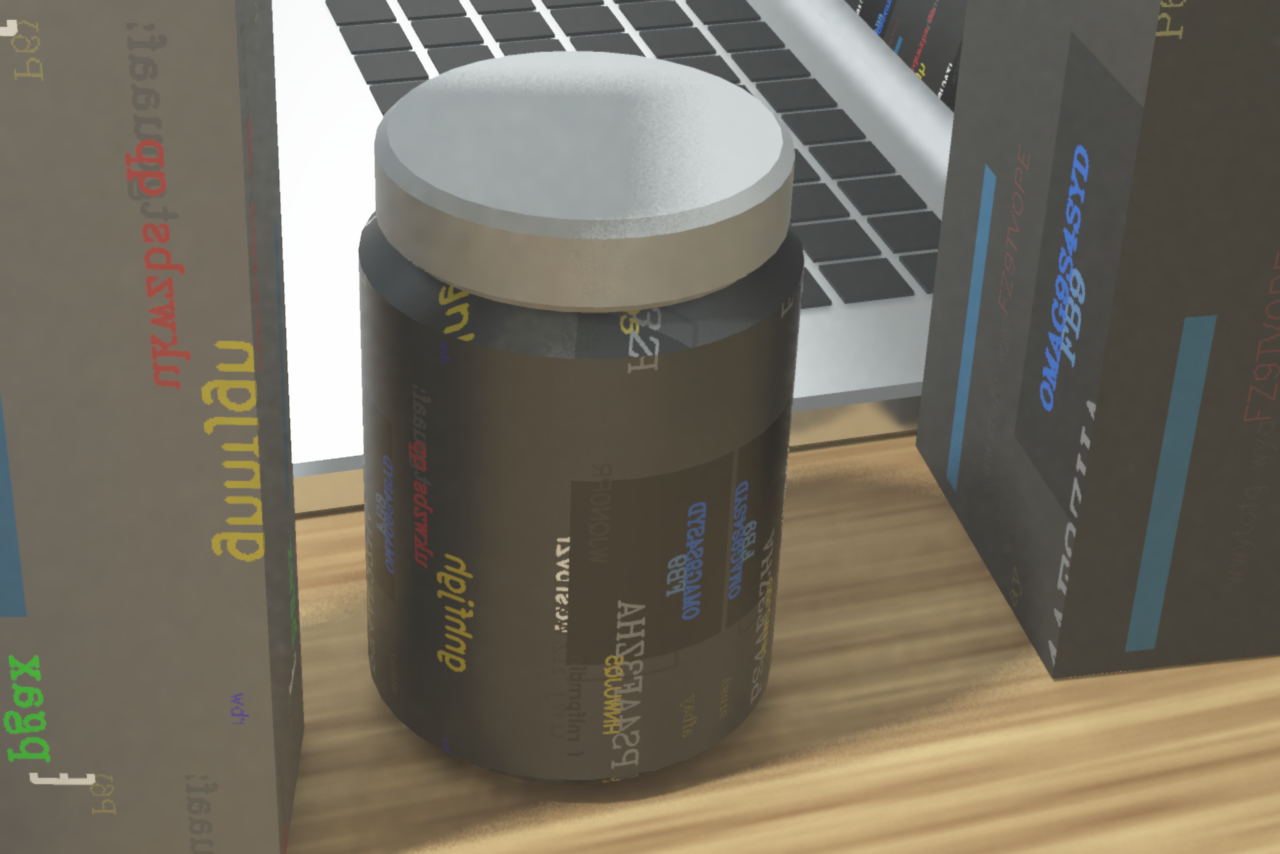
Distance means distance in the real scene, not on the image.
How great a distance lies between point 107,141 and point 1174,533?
200 mm

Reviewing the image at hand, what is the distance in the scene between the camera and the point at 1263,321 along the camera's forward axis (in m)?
0.40

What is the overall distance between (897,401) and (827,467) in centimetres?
2.0

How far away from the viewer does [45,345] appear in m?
0.32

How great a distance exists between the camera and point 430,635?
0.39 metres

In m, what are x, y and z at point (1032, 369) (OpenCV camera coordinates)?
(0.069, -0.010, 0.425)

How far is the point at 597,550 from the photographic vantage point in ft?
1.21

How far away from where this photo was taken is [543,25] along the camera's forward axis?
639mm

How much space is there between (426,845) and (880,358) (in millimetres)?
162

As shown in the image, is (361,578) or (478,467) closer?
(478,467)

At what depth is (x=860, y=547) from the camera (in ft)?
1.52

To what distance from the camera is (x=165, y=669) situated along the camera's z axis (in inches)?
13.91

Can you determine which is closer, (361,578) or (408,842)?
(408,842)

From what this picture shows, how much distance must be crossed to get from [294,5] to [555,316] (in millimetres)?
320

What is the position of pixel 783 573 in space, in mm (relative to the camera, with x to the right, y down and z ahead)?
(27, 27, 454)

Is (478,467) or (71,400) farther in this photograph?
(478,467)

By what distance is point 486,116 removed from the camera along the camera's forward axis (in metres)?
0.37
